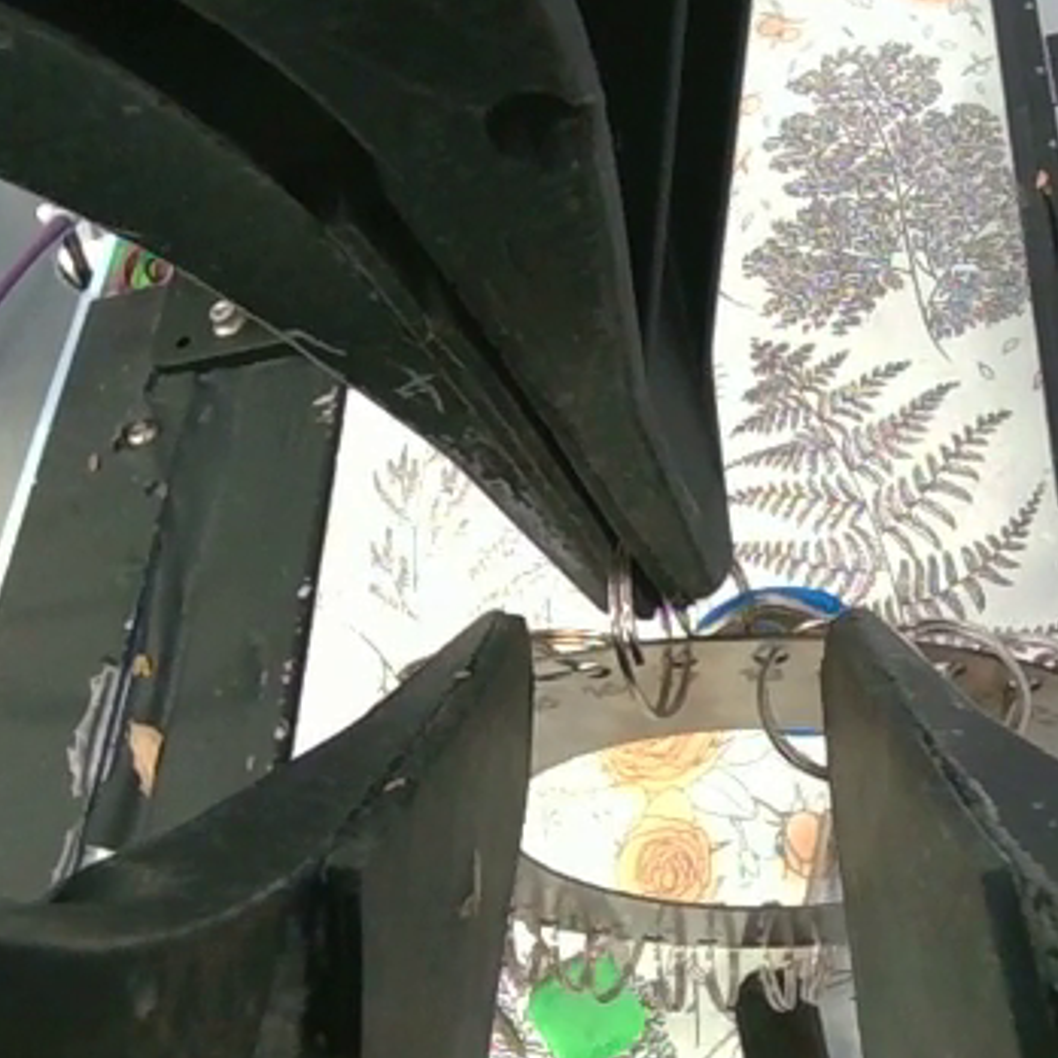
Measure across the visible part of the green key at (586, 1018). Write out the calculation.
Physical size ≈ 2.4 cm
Edges: (546, 1038), (633, 995)
Apparent size = sqrt((633 - 546)^2 + (1038 - 995)^2) = 97 px
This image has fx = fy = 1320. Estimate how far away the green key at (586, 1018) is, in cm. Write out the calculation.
Depth = focal length * physical size / apparent size = 1320 * 2.4 / 97 = 32.7 cm
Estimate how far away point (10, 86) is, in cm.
8.6
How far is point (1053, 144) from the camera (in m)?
0.428
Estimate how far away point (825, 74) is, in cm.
50.6
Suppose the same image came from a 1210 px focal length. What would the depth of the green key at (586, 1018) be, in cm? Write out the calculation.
Depth = focal length * physical size / apparent size = 1210 * 2.4 / 97 = 29.9 cm
